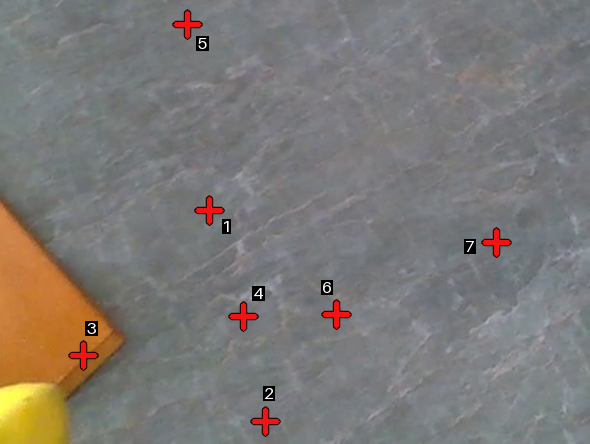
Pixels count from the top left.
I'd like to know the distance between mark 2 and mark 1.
approximately 12.7 centimetres

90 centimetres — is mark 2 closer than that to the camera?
yes

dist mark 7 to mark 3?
approximately 22.8 centimetres

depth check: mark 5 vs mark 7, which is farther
mark 5

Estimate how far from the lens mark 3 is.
approximately 36.1 centimetres

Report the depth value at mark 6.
approximately 36.3 centimetres

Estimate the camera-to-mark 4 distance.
approximately 37.3 centimetres

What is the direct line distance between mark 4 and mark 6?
approximately 5.1 centimetres

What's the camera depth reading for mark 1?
approximately 40.4 centimetres

